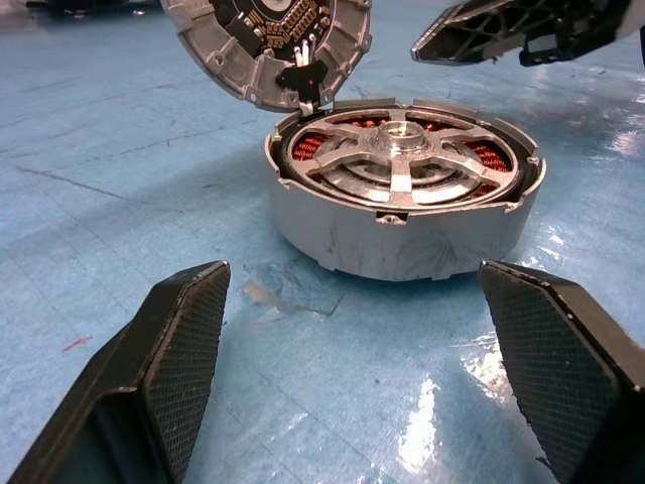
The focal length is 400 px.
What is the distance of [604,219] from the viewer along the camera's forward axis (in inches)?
6.35

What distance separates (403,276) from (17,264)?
0.13m

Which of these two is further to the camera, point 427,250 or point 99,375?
point 427,250

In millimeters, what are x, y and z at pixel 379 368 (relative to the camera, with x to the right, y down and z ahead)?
(16, 33, 105)

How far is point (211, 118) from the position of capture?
0.24 m

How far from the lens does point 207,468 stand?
8.4 centimetres

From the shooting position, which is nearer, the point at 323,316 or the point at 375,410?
the point at 375,410

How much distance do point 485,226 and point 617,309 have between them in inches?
2.22

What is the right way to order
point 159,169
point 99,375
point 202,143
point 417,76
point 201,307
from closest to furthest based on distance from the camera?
point 99,375 → point 201,307 → point 159,169 → point 202,143 → point 417,76

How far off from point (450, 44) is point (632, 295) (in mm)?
152

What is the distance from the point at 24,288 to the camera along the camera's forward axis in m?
0.12

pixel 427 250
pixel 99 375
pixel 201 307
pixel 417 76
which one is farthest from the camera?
pixel 417 76

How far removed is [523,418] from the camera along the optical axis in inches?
3.72

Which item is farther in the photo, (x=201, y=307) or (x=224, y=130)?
(x=224, y=130)

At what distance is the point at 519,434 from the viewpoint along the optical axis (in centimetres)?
9.1

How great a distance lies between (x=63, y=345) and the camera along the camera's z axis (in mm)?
108

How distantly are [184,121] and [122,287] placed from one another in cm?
13.9

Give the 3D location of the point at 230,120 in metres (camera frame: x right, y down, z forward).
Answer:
(-0.054, -0.076, 0.235)

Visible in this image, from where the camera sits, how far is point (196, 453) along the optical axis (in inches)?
3.40

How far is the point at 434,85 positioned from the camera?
296 mm

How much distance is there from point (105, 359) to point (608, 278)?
0.15 m

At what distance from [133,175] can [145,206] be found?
2.9 centimetres

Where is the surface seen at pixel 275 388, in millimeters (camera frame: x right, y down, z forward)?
(-11, 36, 100)
